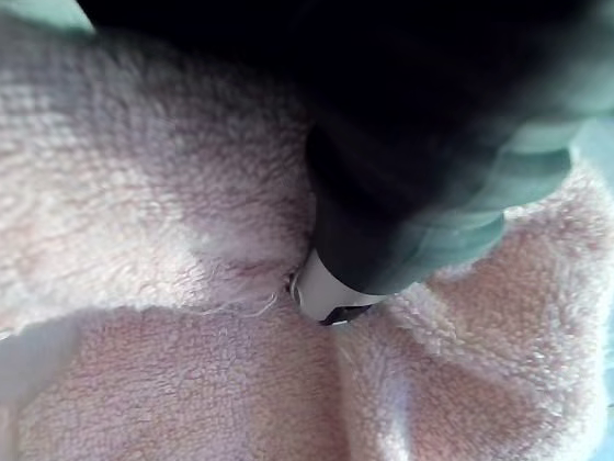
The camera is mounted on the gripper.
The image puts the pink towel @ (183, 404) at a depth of 11 cm.
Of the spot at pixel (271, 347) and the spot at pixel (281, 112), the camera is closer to the spot at pixel (281, 112).
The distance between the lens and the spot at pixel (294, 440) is 10 cm.
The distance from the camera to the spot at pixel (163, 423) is 11 cm.
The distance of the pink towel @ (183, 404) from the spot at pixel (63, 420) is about 5 cm.
